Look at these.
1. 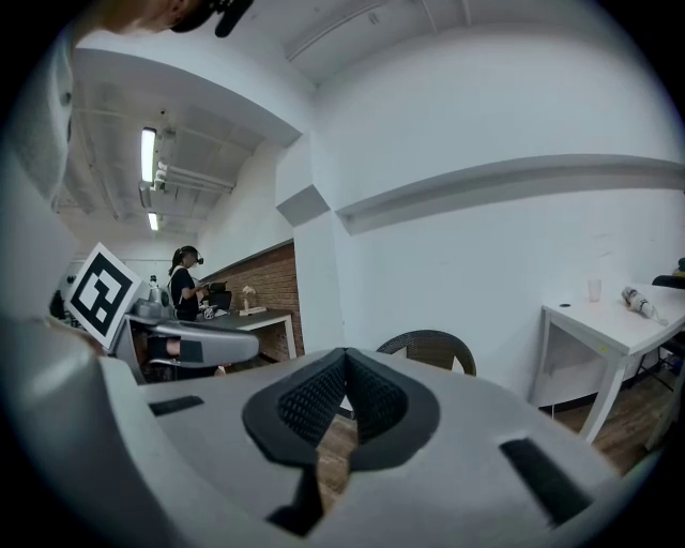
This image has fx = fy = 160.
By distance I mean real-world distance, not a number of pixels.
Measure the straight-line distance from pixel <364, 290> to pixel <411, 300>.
Approx. 12.6 in.

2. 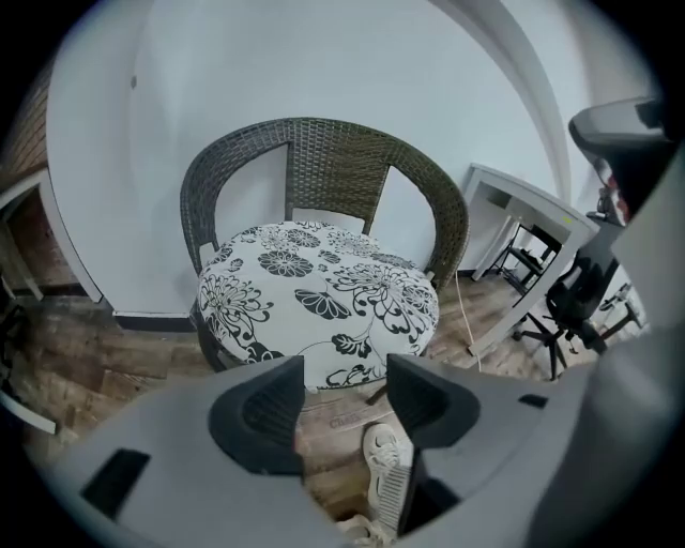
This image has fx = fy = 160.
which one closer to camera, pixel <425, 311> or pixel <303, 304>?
Pixel <303, 304>.

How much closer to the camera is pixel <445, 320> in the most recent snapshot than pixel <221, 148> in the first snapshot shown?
42.3 in.

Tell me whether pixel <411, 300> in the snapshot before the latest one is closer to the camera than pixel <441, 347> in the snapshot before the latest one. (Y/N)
N.

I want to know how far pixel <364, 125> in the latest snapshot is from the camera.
Approx. 13.9 in.

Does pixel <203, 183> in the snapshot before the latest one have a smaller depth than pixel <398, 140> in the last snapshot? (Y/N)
N.

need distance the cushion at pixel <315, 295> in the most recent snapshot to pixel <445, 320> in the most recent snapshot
Approx. 34.7 in.

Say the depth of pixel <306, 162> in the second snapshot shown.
Approx. 14.2 in.

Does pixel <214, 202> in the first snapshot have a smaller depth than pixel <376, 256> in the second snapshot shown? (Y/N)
N.

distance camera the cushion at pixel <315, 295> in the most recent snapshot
Approx. 7.1 in.

